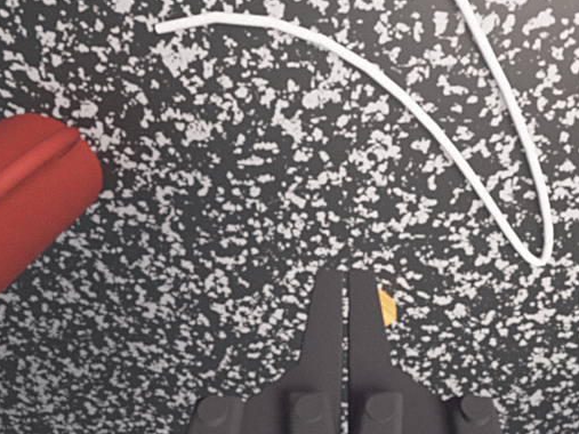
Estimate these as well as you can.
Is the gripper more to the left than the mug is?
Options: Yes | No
No
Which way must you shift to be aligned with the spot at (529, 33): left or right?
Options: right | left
right
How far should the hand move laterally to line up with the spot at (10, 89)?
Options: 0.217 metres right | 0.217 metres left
0.217 metres left
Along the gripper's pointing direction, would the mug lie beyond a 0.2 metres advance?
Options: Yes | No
No
